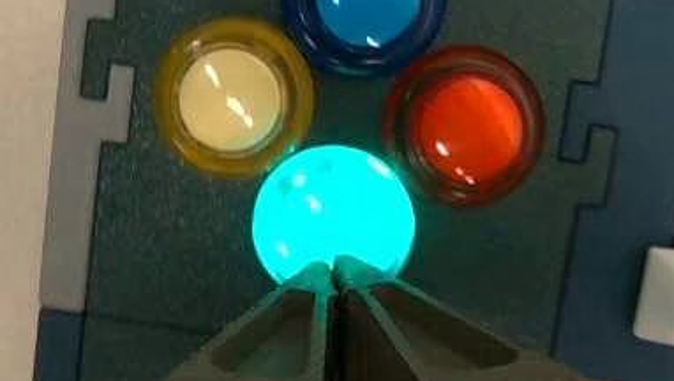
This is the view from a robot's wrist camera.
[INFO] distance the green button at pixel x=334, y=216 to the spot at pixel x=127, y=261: 4.6 centimeters
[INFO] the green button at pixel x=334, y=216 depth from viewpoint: 14.9 centimeters
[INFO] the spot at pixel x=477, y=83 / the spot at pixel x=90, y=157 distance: 8.0 centimeters
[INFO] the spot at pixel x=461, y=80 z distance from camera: 14.7 centimeters
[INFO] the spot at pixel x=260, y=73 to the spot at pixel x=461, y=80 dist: 3.9 centimeters
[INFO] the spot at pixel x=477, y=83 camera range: 14.7 centimeters
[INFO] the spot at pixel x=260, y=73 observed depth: 14.5 centimeters
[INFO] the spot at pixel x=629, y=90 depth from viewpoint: 15.6 centimeters
